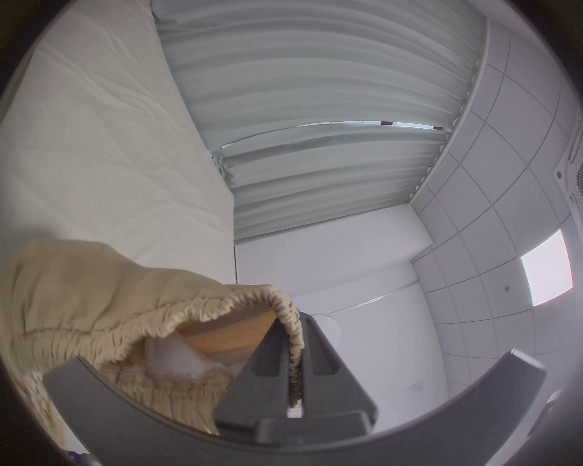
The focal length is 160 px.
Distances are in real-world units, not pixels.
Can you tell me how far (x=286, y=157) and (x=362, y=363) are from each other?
2.887 meters

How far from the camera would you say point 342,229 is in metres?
2.165

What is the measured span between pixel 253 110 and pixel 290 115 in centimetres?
25.4

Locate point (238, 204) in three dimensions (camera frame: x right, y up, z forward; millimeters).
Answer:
(-562, 307, 1621)

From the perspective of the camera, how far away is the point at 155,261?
405mm

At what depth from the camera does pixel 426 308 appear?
6.713 ft

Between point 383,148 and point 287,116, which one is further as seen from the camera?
point 383,148

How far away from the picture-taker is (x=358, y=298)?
226.7 centimetres

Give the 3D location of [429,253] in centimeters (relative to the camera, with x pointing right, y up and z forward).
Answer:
(223.7, -32.0, 201.7)

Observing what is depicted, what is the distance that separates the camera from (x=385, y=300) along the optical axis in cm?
221.3

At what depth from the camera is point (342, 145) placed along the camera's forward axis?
1192mm

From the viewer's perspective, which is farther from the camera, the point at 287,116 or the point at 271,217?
the point at 271,217

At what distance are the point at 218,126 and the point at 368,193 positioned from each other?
1780 millimetres

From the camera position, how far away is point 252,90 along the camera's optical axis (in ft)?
2.477

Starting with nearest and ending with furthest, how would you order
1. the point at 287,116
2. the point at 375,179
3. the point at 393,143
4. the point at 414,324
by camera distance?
the point at 287,116 < the point at 393,143 < the point at 375,179 < the point at 414,324

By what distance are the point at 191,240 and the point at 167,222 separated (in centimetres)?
16.2

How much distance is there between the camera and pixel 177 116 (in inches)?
23.95

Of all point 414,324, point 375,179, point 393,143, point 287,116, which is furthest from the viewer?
point 414,324

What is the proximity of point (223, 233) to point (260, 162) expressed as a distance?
645 mm

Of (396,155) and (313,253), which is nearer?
(396,155)

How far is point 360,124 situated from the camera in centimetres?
108.2

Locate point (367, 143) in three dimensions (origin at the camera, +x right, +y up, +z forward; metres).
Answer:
(0.682, 0.800, 1.197)

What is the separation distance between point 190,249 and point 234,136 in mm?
873
